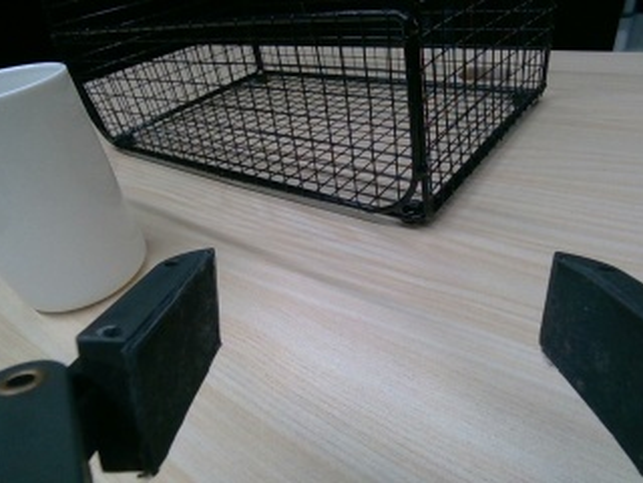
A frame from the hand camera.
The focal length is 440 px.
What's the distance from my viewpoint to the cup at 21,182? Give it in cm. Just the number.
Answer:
17.8
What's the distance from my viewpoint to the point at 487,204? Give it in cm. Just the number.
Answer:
23.7
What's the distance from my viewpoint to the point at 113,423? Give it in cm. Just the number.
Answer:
6.5
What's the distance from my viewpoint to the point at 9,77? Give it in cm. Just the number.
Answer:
21.5
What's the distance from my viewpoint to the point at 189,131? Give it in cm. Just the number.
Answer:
39.8
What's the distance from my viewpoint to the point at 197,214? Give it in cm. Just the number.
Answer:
28.0
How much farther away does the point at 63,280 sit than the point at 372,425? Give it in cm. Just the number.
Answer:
6.2
